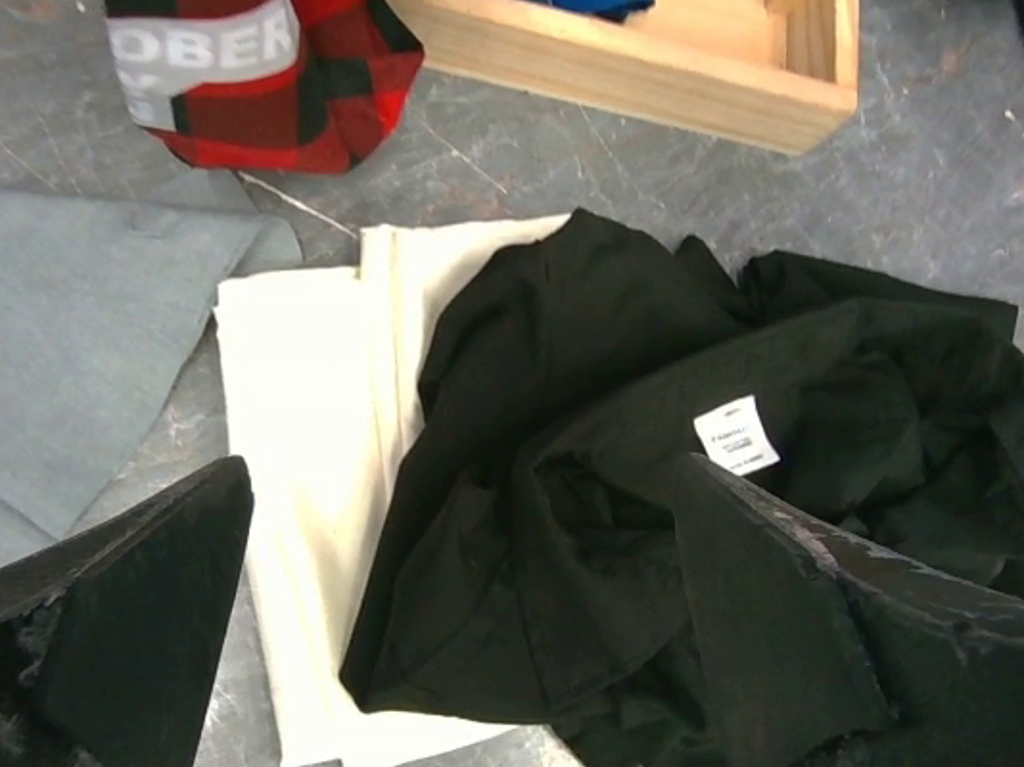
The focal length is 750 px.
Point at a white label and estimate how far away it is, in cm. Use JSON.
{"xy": [733, 436], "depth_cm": 33.8}
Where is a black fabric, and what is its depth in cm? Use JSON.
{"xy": [528, 597], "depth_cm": 32.3}
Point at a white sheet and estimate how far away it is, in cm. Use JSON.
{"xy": [325, 348], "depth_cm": 36.4}
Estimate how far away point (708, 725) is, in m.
0.29
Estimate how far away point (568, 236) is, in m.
0.35
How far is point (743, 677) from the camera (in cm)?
11.3
